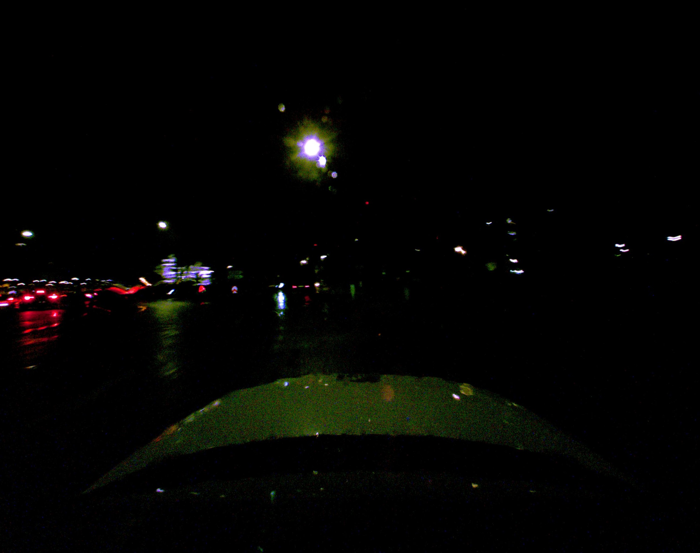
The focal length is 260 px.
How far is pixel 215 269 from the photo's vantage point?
92.1 feet

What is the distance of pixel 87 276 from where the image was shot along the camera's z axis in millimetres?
43201

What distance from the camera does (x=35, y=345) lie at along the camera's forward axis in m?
7.09

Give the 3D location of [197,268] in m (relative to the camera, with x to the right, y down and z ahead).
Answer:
(-19.53, -0.81, 32.53)

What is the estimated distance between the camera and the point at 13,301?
2415 cm

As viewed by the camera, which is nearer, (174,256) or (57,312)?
(57,312)

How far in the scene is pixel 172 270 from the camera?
3117 centimetres

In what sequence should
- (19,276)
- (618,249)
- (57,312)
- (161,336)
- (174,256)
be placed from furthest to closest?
1. (19,276)
2. (174,256)
3. (57,312)
4. (618,249)
5. (161,336)

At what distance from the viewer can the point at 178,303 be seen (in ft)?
119

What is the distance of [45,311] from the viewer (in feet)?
68.3

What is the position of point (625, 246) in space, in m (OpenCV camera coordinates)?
(18.95, -1.96, 18.35)

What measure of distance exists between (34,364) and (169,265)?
29902 mm

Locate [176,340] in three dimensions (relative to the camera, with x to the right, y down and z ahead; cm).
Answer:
(-476, 174, 699)

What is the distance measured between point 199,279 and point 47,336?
26.0 metres

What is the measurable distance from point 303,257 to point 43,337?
19984mm

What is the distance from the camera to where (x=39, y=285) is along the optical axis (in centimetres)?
3925

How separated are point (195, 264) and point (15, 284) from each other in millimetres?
29808

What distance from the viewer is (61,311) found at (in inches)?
843

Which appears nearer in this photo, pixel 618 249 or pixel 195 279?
pixel 618 249

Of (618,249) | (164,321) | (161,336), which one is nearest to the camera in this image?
(161,336)

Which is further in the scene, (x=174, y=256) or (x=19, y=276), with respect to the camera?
(x=19, y=276)

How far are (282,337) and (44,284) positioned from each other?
55.6 meters

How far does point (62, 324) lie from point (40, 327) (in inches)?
36.7
